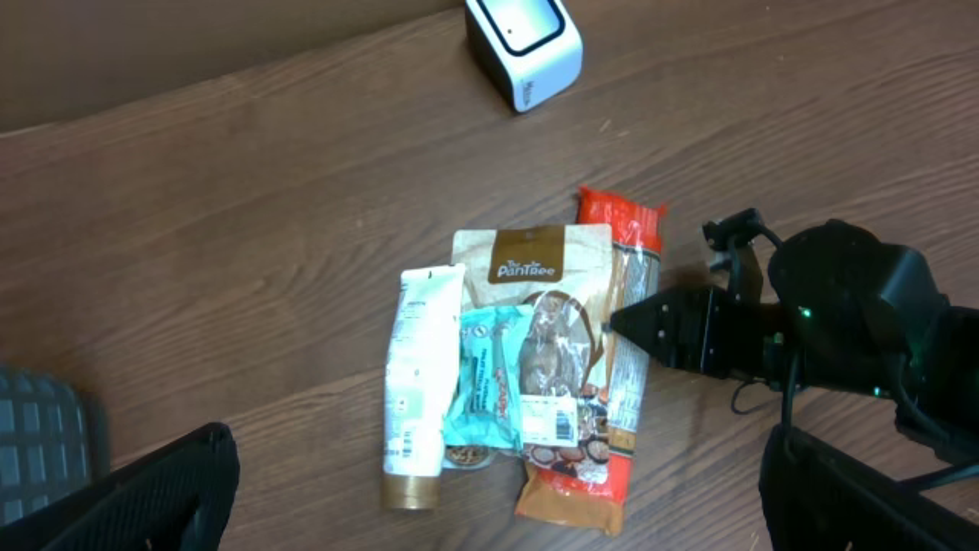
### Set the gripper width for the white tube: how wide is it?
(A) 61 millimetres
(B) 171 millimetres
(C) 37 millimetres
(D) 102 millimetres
(A) 61 millimetres

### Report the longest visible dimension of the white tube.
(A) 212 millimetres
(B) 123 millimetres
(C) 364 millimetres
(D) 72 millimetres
(A) 212 millimetres

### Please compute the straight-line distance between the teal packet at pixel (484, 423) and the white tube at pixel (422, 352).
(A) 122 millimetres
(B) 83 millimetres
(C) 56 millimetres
(B) 83 millimetres

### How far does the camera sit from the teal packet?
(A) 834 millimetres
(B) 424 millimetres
(B) 424 millimetres

